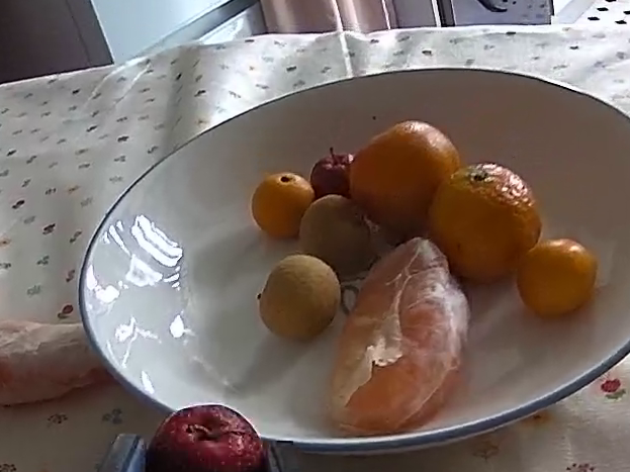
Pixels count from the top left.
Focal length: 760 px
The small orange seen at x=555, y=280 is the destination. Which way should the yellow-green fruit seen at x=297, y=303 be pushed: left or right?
right
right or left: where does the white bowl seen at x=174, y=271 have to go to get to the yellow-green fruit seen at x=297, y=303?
right
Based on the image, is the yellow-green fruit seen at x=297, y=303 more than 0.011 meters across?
Yes.
